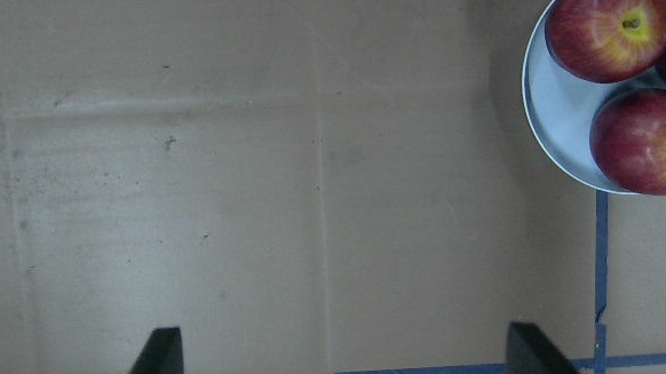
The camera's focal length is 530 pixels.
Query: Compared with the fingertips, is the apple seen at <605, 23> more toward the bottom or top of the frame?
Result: Top.
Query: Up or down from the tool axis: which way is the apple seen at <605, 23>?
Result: Up.
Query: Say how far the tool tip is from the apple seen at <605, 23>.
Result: 303 millimeters.
